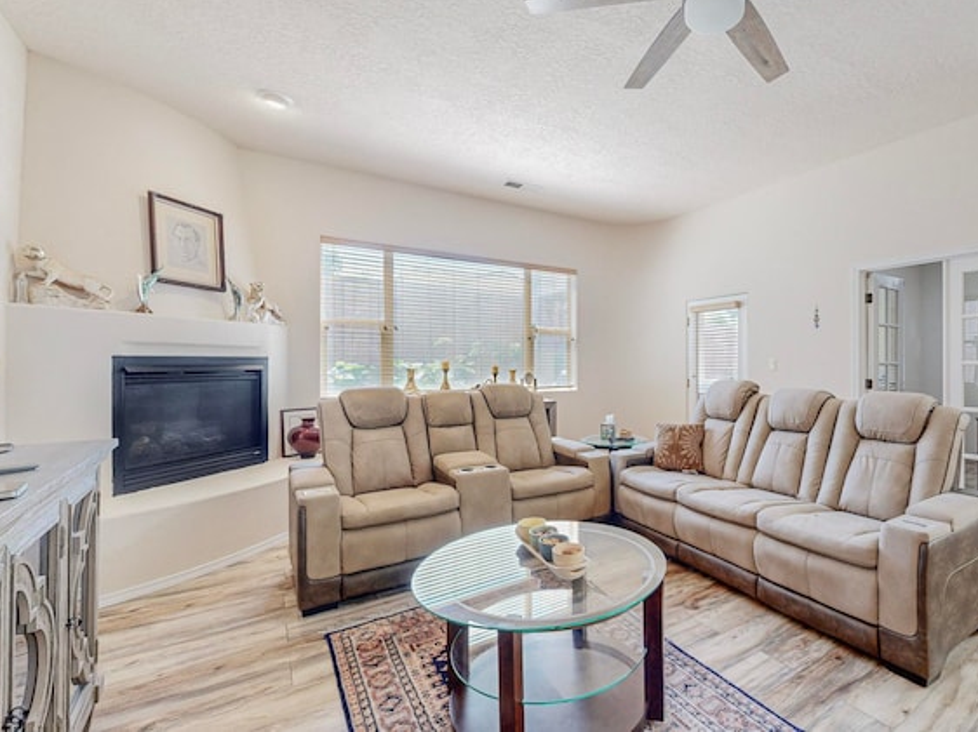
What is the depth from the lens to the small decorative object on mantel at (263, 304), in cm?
368.8
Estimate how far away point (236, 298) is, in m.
3.61
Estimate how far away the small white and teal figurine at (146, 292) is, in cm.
297.9
